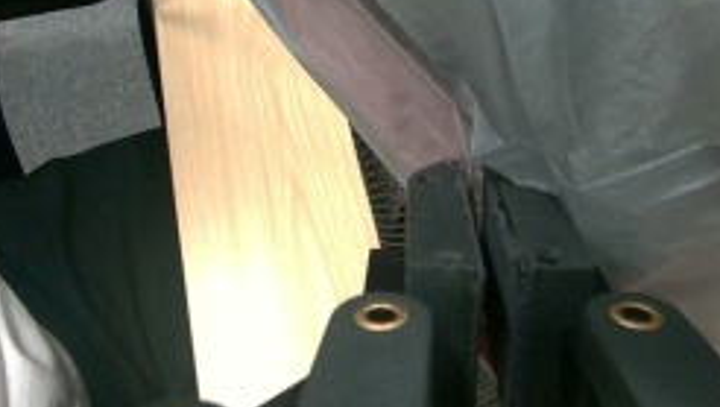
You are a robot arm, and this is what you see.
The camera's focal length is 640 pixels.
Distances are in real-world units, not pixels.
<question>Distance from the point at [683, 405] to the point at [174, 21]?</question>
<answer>I get 46.0 cm.</answer>
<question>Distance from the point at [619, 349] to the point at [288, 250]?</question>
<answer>I get 29.1 cm.</answer>
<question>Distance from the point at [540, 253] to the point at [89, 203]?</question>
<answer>I get 43.1 cm.</answer>
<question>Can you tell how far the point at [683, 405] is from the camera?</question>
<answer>It's about 5.5 cm away.</answer>
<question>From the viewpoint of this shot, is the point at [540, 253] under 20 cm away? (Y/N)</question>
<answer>Y</answer>
